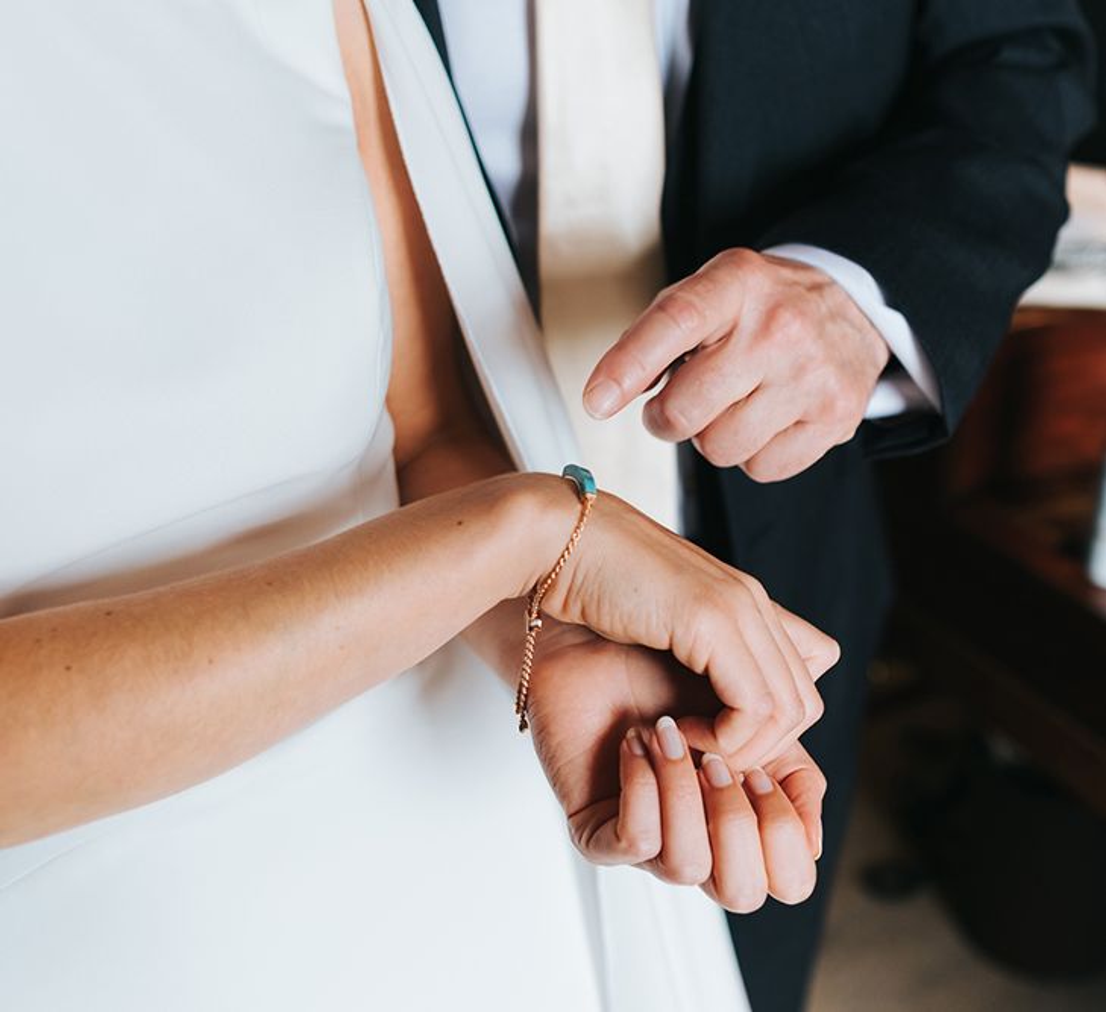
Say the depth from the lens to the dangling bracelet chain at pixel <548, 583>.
about 0.539 meters
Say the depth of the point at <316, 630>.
about 0.500 meters
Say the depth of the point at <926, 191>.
about 0.672 meters
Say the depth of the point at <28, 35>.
about 0.508 meters
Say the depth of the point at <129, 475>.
about 0.528 meters
